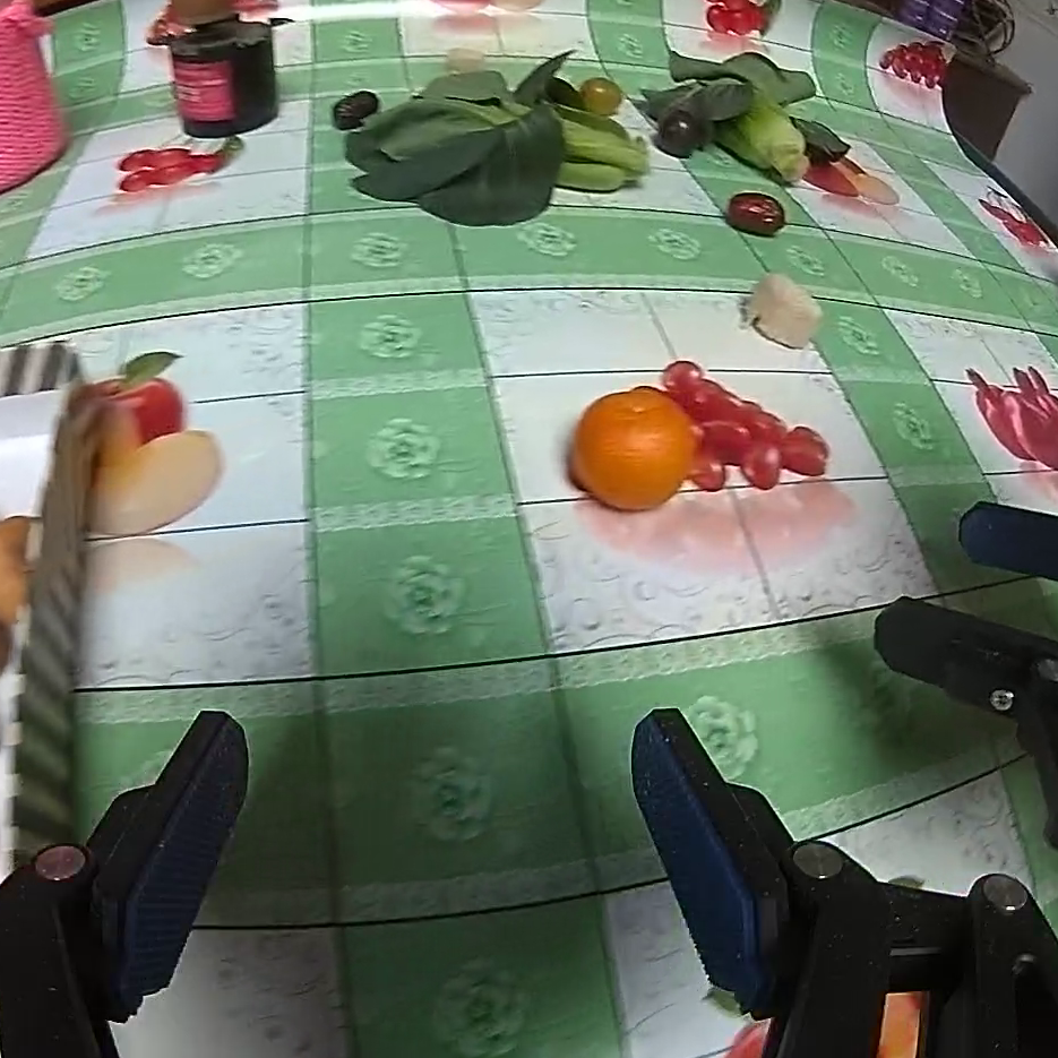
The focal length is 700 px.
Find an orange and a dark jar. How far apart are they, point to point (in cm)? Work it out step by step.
Orange: pixel (631, 443), depth ~ 17.5 cm
Dark jar: pixel (223, 63), depth ~ 28.1 cm
Offset across the image ~ 26.7 cm
Depth offset = 28.1 - 17.5 = 10.6 cm
Distance = sqrt(offset across the image**2 + depth offset**2) = sqrt(26.7**2 + 10.6**2) = 28.7 cm
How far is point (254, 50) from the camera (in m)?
0.283
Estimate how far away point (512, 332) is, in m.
0.233
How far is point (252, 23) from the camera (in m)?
0.294
